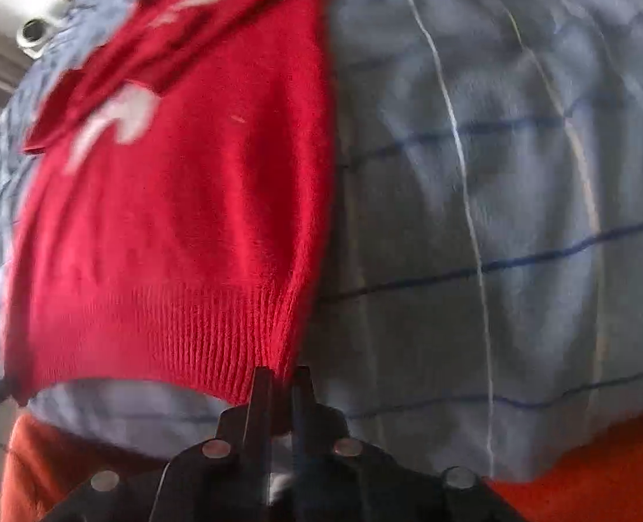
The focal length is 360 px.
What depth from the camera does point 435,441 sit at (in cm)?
12.5

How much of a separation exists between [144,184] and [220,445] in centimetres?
15.4

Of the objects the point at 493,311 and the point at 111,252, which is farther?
the point at 111,252

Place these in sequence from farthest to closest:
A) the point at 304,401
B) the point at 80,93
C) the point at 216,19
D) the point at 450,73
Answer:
the point at 80,93 > the point at 216,19 > the point at 450,73 > the point at 304,401

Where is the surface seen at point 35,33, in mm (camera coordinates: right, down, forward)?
(-1520, -1318, 1184)

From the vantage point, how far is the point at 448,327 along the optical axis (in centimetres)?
12.0

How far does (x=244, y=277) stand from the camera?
139mm

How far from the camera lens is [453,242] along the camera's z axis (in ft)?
0.39

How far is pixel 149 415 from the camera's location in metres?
0.18

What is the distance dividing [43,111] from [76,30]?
1.939ft

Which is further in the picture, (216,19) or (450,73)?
(216,19)

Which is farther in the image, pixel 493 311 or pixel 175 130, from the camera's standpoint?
pixel 175 130

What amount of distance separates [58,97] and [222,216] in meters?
0.33

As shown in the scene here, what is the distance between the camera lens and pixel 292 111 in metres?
0.15

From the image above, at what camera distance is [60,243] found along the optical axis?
0.21 meters

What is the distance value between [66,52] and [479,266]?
83.9 cm

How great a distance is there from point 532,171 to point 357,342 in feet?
0.30

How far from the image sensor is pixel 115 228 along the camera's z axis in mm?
180

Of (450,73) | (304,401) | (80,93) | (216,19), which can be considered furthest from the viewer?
(80,93)

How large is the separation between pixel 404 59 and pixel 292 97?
5.5 cm

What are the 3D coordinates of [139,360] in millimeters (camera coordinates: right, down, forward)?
(-89, 48, 154)

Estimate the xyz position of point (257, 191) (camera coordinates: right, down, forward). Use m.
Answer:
(-0.027, -0.030, 0.147)

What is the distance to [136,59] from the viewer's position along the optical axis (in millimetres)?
232
